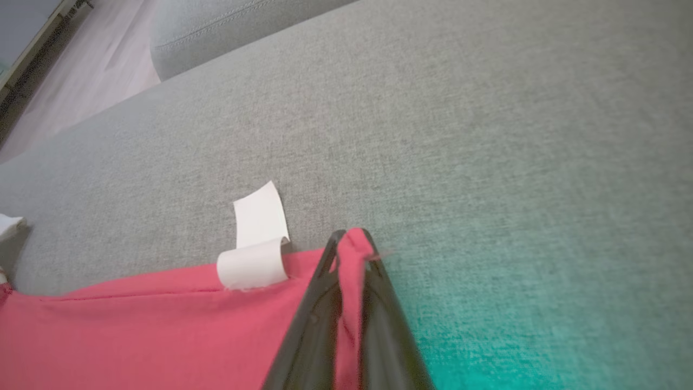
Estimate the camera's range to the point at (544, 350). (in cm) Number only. 8.1
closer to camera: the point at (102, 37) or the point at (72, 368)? point at (72, 368)
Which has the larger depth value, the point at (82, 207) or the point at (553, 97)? point at (82, 207)
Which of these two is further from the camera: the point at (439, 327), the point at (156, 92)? point at (156, 92)
